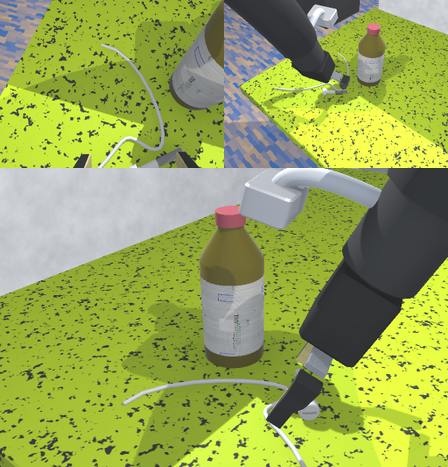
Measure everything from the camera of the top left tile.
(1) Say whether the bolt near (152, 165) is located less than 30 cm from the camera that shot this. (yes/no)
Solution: yes
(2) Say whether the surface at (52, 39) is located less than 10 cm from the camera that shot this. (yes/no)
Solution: no
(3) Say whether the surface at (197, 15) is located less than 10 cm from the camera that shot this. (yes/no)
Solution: no
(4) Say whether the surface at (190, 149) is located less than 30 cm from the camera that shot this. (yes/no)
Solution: yes
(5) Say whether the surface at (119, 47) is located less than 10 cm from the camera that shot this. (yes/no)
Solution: no
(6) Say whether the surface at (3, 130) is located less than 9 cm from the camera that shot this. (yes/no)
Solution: no
